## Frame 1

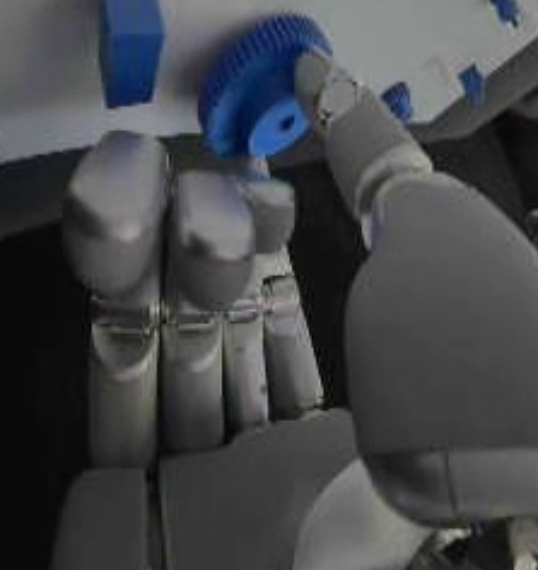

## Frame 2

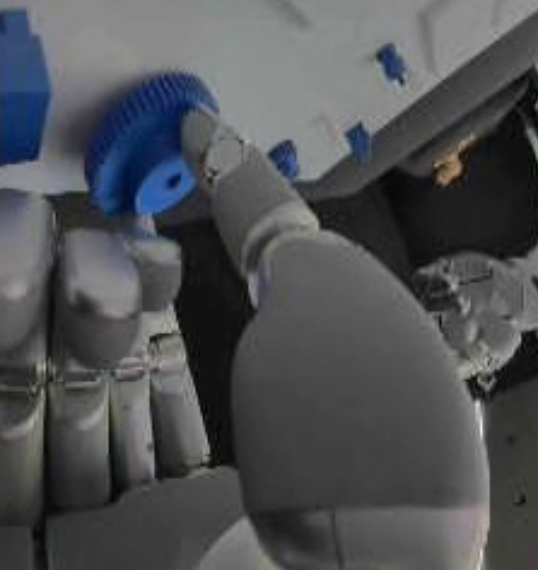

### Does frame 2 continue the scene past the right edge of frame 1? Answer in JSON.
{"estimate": "yes"}

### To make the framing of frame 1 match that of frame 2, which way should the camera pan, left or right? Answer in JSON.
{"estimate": "right"}

